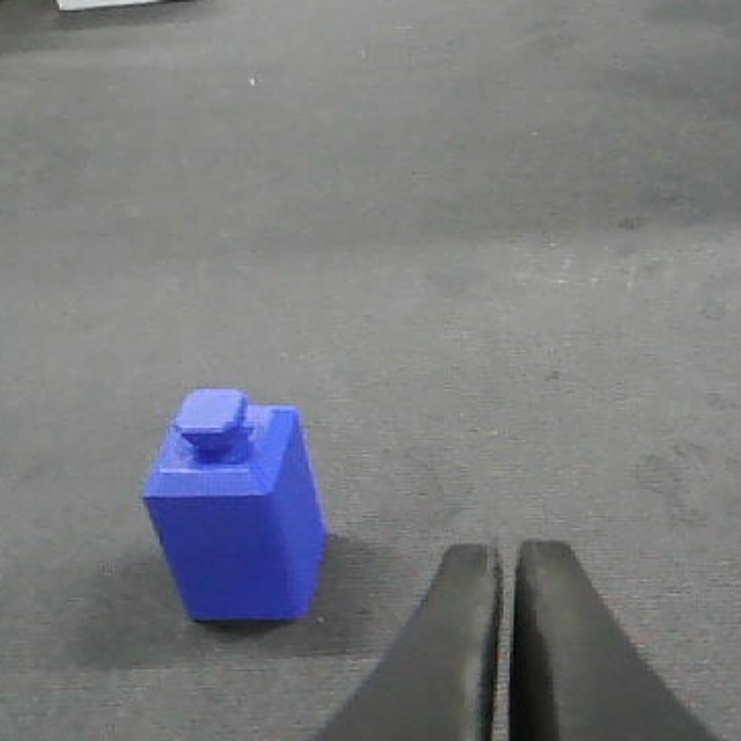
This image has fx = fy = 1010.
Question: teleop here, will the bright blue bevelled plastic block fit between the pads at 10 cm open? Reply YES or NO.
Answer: YES

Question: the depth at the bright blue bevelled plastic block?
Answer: 33.8 cm

